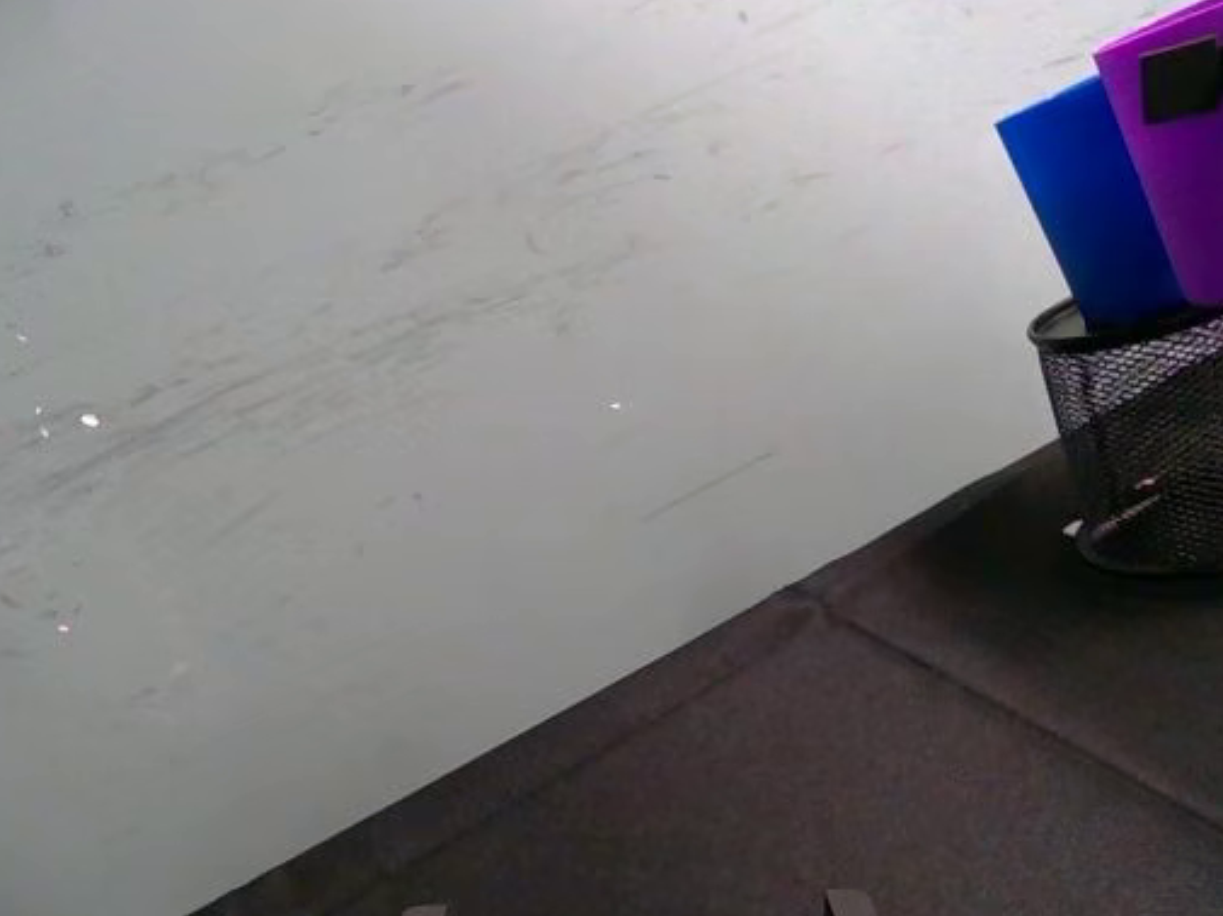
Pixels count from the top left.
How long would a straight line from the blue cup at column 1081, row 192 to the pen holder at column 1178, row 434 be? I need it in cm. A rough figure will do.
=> 9 centimeters
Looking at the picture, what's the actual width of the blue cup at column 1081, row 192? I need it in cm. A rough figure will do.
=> 4 centimeters
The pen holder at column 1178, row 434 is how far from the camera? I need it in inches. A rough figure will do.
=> 13 inches
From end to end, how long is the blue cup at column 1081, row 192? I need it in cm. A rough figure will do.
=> 8 centimeters
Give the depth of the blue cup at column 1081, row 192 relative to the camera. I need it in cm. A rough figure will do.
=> 32 centimeters
